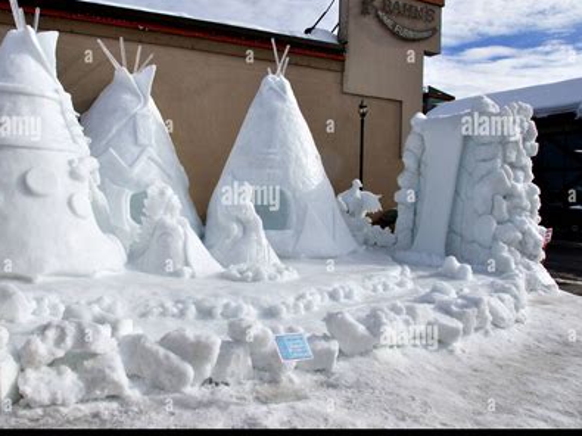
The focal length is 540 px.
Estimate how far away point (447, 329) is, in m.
4.281
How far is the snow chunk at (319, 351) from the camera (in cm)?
368.9
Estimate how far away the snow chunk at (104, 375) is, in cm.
316.6
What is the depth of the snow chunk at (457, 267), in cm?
617.2
